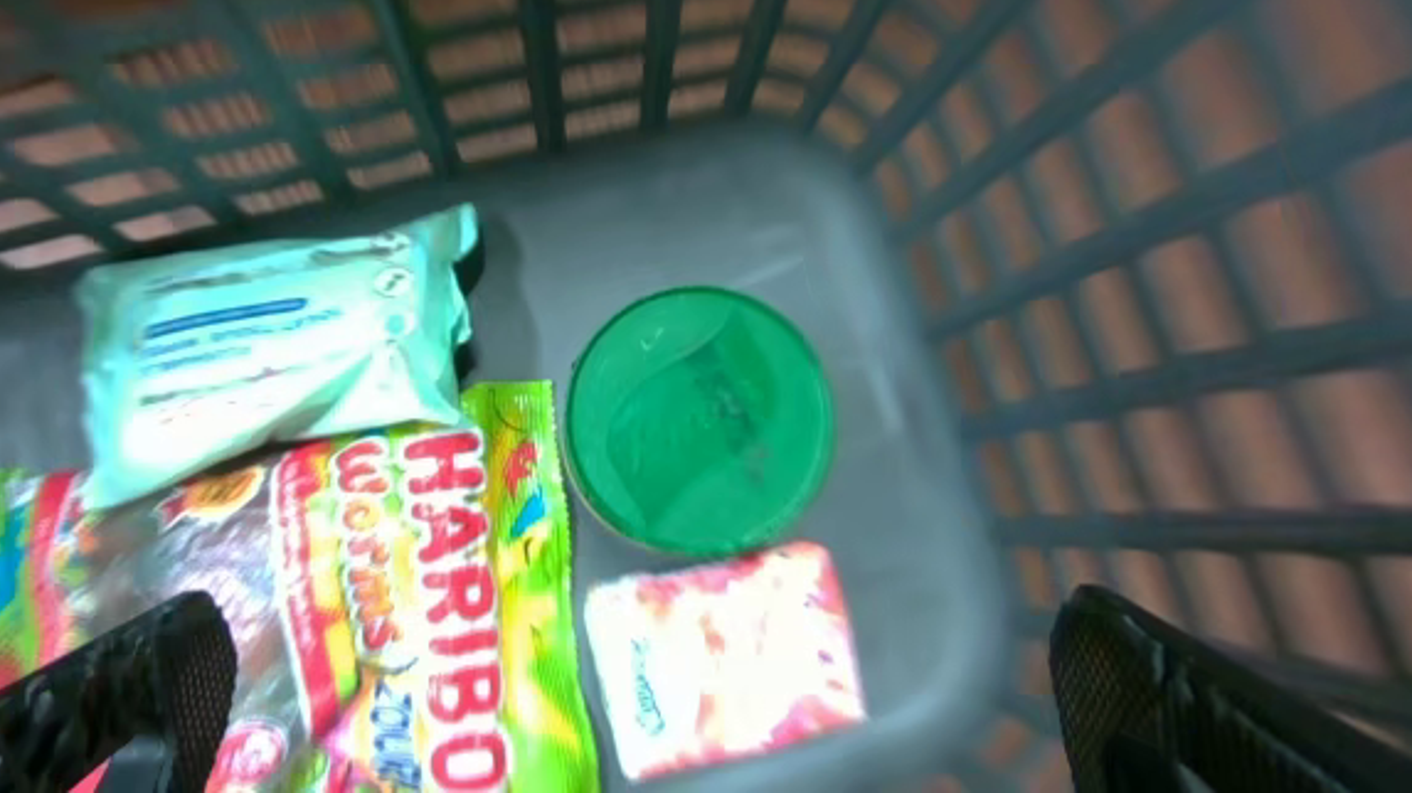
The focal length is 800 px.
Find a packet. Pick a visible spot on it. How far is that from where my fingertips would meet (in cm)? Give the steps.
Where the fingertips would meet: at (639, 633), depth ~ 9.5 cm
Packet: at (269, 341), depth ~ 23.4 cm
Forward = object depth - fingertip depth = 23.4 - 9.5 = 13.9 cm
Right of the fingertips ~ -11.0 cm
Down from the fingertips ~ -3.7 cm
Total distance = sqrt(forward**2 + right**2 + down**2) = sqrt(13.9**2 + (-11.0)**2 + (-3.7)**2) = 18.1 cm
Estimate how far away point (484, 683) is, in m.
0.235
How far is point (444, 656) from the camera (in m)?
0.233
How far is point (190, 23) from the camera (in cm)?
17.8
